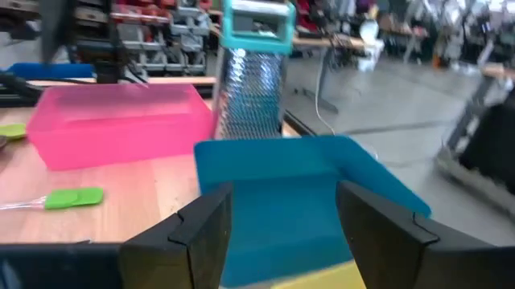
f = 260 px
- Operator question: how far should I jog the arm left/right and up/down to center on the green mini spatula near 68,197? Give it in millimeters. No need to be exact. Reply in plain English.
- In the wrist camera view, aligning the jaws with the green mini spatula near 68,197 takes a move of 247 mm to the left and 118 mm down.
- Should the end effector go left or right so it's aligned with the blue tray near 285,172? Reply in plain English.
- The blue tray near 285,172 is positioned to the gripper's right.
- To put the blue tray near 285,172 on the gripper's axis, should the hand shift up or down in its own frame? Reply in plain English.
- In the tool frame, the vertical direction toward the blue tray near 285,172 is down.
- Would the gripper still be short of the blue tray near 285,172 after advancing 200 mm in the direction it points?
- yes
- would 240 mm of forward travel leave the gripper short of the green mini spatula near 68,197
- no
